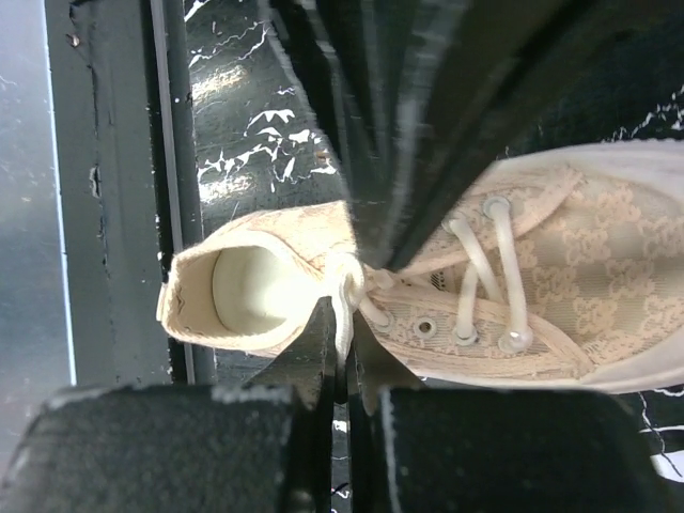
(1) What's the distance to point (569, 192) from the camera position? (Unit: inches)
Solution: 5.6 inches
(2) What's the distance to point (373, 242) from the camera position? (Unit: inches)
Solution: 4.7 inches
(3) What's the distance to point (484, 74) from the camera position? (Unit: inches)
Solution: 2.6 inches
(4) What's the distance to point (328, 45) from the camera position? (Unit: inches)
Solution: 3.5 inches
(5) What's the distance to point (570, 384) from the camera position? (Unit: inches)
Solution: 5.9 inches
